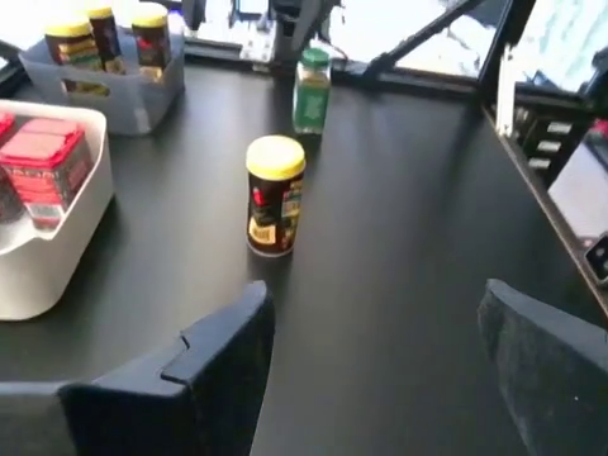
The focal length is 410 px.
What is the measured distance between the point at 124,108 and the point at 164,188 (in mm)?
122

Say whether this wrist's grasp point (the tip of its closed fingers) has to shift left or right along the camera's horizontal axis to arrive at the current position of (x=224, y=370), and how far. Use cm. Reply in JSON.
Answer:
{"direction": "left", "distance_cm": 3.3}

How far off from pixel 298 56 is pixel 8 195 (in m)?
0.471

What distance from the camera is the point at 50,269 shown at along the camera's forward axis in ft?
1.079

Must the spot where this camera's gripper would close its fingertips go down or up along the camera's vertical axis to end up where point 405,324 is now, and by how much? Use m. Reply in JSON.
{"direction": "down", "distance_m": 0.067}

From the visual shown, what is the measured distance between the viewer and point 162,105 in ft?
1.839

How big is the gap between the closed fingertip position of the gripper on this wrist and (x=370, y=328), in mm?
262

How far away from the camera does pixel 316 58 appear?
516mm

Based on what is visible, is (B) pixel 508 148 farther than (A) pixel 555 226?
Yes

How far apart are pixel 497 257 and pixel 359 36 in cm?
53.7

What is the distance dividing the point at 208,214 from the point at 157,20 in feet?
0.882

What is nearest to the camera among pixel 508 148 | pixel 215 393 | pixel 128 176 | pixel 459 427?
pixel 215 393

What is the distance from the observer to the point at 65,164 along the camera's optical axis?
0.366 metres

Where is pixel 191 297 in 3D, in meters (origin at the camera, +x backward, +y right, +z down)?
(-0.366, -0.097, 0.060)

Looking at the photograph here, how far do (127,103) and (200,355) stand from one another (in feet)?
1.649

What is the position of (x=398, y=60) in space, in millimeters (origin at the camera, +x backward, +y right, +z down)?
(-692, 162, -287)

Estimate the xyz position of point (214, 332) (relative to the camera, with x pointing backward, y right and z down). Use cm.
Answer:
(-7.7, -1.6, 1.9)

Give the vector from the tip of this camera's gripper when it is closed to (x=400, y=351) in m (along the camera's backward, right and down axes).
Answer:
(-0.236, 0.064, 0.085)

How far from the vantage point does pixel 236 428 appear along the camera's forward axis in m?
0.078

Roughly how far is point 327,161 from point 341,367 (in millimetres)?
286

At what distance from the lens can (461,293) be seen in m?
0.396

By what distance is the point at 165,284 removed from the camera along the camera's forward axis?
373 millimetres

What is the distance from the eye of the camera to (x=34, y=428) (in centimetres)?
3.8

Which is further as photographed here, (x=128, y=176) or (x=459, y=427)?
(x=128, y=176)

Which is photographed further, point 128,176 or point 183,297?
point 128,176

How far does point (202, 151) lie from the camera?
1.709 feet

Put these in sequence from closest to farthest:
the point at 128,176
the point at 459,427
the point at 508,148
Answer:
1. the point at 459,427
2. the point at 128,176
3. the point at 508,148
